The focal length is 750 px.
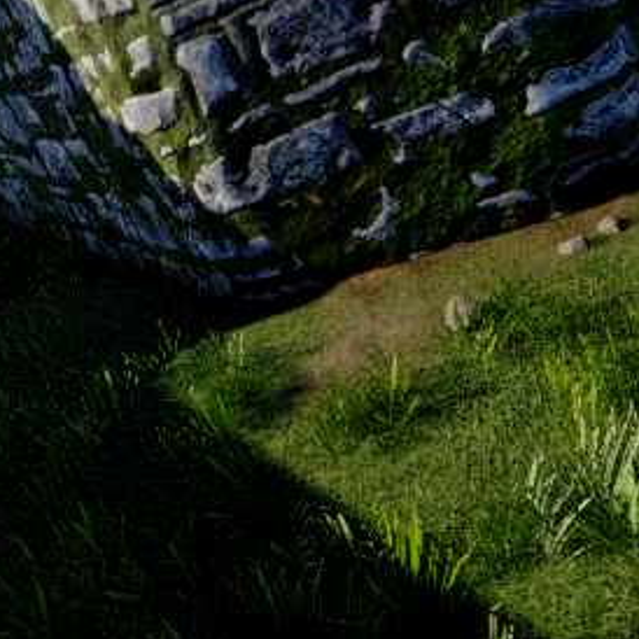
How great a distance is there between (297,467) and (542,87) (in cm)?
309

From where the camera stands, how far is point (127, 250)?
8.63 metres

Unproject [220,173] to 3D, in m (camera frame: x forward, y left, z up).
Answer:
(6.20, 0.84, 1.15)

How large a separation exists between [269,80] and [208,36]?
53 centimetres

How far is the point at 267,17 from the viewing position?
5.58m

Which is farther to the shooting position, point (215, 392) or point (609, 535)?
point (215, 392)

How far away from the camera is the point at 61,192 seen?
935cm

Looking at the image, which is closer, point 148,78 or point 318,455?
point 318,455

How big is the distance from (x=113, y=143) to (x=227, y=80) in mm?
1730

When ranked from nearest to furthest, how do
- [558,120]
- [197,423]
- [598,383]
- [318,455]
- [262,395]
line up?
1. [598,383]
2. [318,455]
3. [197,423]
4. [262,395]
5. [558,120]

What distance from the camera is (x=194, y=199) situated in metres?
6.49

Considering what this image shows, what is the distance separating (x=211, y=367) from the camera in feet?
19.1

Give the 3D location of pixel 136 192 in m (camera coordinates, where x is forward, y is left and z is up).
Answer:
(7.30, 1.81, 1.22)

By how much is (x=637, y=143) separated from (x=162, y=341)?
3.97 meters

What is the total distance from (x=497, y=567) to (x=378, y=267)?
3.38 m

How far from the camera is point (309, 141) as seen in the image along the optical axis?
19.7ft

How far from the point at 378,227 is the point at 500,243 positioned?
2.97ft

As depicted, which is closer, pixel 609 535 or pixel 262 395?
pixel 609 535

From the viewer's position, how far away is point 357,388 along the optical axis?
5219 millimetres

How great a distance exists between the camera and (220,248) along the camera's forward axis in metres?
6.70

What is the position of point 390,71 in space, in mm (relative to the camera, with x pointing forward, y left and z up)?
(5734, -420, 1686)

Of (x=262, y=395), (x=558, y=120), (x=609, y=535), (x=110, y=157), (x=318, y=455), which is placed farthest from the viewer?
(x=110, y=157)

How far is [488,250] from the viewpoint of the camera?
20.2 feet
